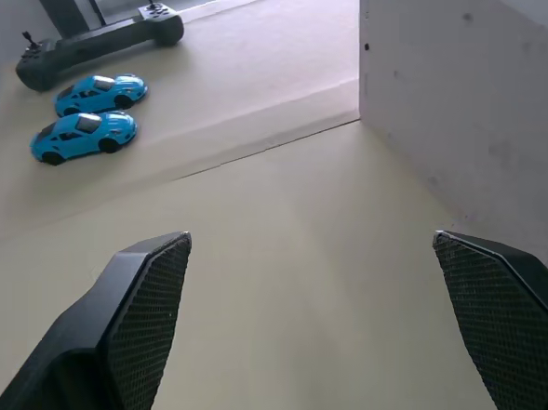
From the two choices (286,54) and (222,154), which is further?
(286,54)

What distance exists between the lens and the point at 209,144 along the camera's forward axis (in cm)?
33.7

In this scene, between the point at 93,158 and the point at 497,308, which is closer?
the point at 497,308

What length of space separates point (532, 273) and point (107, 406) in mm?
79

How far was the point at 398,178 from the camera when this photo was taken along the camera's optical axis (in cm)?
27.1

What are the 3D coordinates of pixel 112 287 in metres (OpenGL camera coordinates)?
(-0.029, -0.015, -0.067)

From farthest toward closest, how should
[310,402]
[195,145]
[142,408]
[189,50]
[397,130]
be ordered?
[189,50], [195,145], [397,130], [310,402], [142,408]

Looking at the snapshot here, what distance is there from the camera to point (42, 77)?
43.9 cm

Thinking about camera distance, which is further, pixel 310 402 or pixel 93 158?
pixel 93 158

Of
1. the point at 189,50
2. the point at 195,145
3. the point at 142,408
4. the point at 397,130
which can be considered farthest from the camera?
the point at 189,50

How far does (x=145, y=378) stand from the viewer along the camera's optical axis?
6.9cm

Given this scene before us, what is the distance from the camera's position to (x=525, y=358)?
64 mm

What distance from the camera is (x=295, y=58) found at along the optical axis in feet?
1.347

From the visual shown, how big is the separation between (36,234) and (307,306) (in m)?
0.232

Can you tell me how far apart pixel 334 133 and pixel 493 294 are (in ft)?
0.842

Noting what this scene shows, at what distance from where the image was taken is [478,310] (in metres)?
0.080

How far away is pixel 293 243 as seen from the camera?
24.7 cm

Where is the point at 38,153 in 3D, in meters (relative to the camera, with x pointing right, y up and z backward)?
(-0.221, 0.048, -0.344)

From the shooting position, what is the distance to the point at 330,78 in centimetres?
37.3

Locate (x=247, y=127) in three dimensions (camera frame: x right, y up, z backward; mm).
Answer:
(-24, 72, -342)

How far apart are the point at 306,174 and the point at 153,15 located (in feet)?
1.041

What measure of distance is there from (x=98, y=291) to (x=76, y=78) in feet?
1.624

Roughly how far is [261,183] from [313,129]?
74 millimetres
